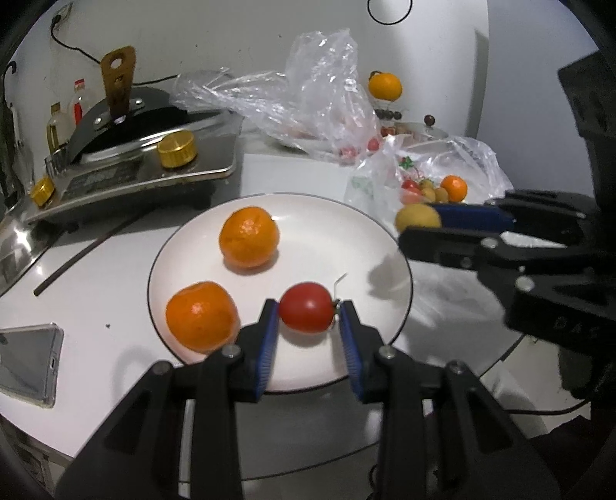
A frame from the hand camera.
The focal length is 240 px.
Along the camera's viewing axis, the surface at x=375, y=311 is 14.0 cm out.
The surface at x=293, y=319 lies at a distance from the surface at x=340, y=105 of about 37.8 cm.
Of the surface at x=477, y=93 and the surface at x=183, y=194, the camera is closer to the surface at x=183, y=194.
Measured from the camera, the surface at x=340, y=105 is 35.2 cm away.
From the viewpoint of this photo, the surface at x=293, y=319 is 10.8 cm away.
Of the surface at x=418, y=79 and the surface at x=359, y=193, the lower depth value goes to the surface at x=359, y=193.
Measured point to point, the surface at x=418, y=79 and the surface at x=359, y=193 are 70.5 cm apart.
